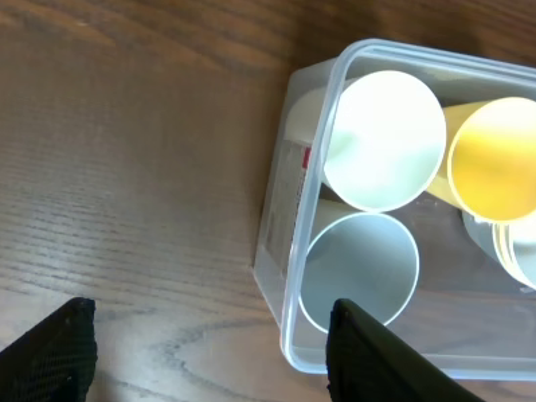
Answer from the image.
(1) Am I closer to the yellow cup @ (x=499, y=178) or to the white cup @ (x=360, y=268)? Return JSON.
Solution: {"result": "white cup"}
